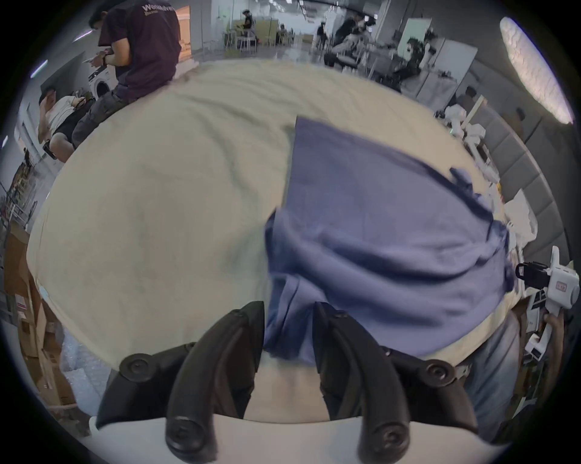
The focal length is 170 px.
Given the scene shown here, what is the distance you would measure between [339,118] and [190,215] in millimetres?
330

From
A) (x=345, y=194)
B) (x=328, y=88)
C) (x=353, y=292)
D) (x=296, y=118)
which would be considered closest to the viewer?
(x=353, y=292)

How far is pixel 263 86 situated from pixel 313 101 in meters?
0.144

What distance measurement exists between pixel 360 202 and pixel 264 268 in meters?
0.145

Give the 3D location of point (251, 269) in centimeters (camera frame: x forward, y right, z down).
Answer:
(15.8, -3.8, 3.5)

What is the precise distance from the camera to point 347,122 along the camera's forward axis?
0.964 feet

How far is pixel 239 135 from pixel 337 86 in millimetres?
450

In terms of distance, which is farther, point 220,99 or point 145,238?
point 220,99

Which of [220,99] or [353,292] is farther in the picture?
[220,99]

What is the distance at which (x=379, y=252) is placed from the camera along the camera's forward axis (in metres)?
0.175

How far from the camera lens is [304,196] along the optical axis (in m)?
0.200

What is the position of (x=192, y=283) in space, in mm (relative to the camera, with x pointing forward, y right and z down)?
(142, -94, 48)

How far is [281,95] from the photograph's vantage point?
0.316 metres

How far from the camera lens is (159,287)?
0.133 meters

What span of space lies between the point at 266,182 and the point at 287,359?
0.192 m

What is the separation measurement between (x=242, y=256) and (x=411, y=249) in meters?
0.207

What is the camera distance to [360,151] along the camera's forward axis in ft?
0.828

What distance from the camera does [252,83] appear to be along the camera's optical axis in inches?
13.51

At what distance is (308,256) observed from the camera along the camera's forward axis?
0.520 ft

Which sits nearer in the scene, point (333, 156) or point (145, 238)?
point (145, 238)

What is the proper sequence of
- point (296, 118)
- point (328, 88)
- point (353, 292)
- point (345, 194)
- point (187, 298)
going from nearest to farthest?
point (187, 298) → point (353, 292) → point (345, 194) → point (296, 118) → point (328, 88)

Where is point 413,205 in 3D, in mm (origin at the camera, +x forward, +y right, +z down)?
(227, 196, -43)

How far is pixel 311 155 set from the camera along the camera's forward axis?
22.9 cm
